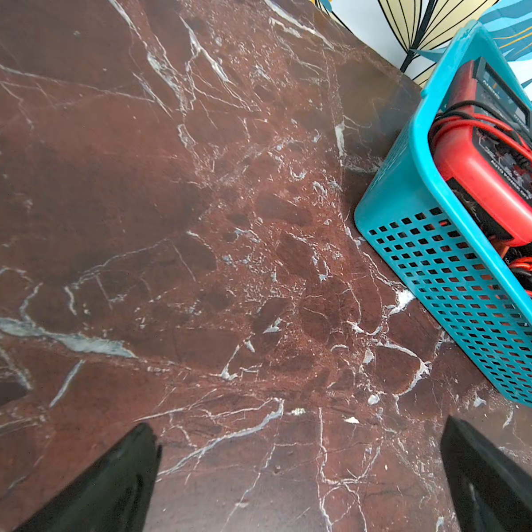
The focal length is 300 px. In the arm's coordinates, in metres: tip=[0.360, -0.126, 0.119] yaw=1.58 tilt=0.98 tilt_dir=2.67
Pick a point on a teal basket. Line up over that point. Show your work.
Teal basket: at (412, 218)
Where the gripper would land: (201, 410)
Error right in the picture ~ 0.119 m
Error up in the picture ~ 0.122 m
Picture right, in the arm's axes = (cos(yaw), sin(yaw)) = (cos(1.58), sin(1.58)) = (-0.009, 1.000)
Picture up, in the arm's axes = (-sin(yaw), cos(yaw)) = (-1.000, -0.009)
Move = error right * picture right + error up * picture up = 0.119 * (-0.009, 1.000) + 0.122 * (-1.000, -0.009) = (-0.123, 0.118) m
Target = tip + move = (0.360, -0.126) + (-0.123, 0.118) = (0.237, -0.008) m
Distance to move = sqrt((-0.123)**2 + 0.118**2) = 0.170 m
Lined up before moving (within 0.02 m)? 0.170 >= 0.02, so no
